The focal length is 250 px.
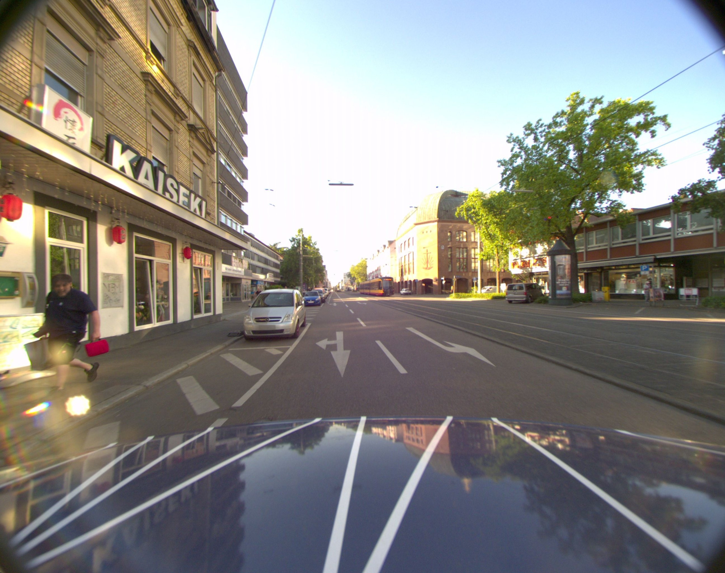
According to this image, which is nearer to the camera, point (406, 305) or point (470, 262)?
point (406, 305)

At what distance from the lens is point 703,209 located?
16.9m

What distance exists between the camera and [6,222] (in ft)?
13.9

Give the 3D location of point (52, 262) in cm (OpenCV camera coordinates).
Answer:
(-679, -58, 555)

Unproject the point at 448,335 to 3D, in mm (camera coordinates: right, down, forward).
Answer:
(2819, 1545, 8477)

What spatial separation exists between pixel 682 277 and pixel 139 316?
129 feet

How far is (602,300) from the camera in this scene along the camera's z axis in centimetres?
2184

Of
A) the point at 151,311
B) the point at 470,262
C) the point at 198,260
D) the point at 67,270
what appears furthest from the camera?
the point at 470,262

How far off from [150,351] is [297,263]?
47.5m

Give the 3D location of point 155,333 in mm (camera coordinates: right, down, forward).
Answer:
(-6613, 1405, 8077)

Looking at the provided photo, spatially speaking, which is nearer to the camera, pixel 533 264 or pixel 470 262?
pixel 533 264

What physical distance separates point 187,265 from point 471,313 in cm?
1405

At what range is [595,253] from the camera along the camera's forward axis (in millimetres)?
26405

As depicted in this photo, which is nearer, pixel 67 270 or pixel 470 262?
pixel 67 270

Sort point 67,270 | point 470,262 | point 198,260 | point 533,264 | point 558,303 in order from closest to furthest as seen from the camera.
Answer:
point 67,270
point 198,260
point 558,303
point 533,264
point 470,262

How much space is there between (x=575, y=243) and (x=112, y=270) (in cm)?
3763

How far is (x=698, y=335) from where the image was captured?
27.4 feet

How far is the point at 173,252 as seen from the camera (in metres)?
8.99

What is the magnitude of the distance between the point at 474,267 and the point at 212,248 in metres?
55.4

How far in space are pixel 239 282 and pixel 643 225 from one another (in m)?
39.8

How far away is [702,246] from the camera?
18950 millimetres

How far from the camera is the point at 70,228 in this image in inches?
226

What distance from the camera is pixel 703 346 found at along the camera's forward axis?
20.5ft
